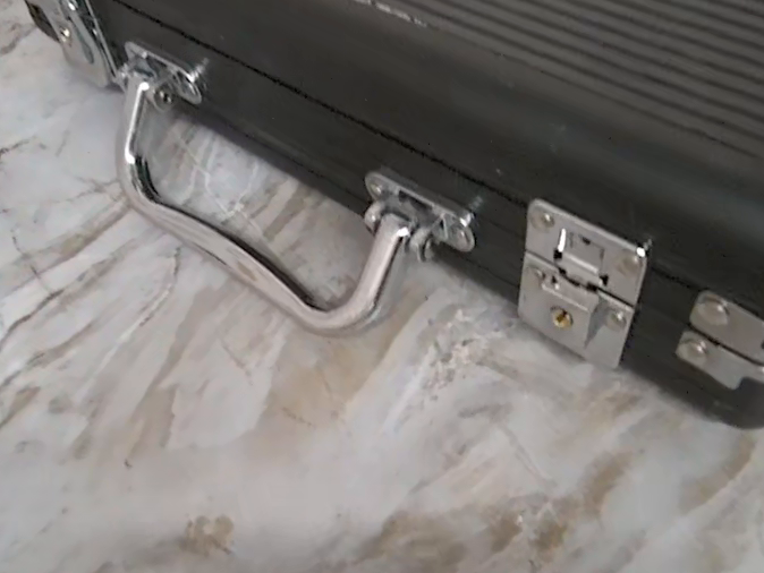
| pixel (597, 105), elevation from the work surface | 67 millimetres |
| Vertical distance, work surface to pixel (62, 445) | 0 millimetres |
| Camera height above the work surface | 176 millimetres |
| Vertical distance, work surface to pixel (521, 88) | 67 millimetres |
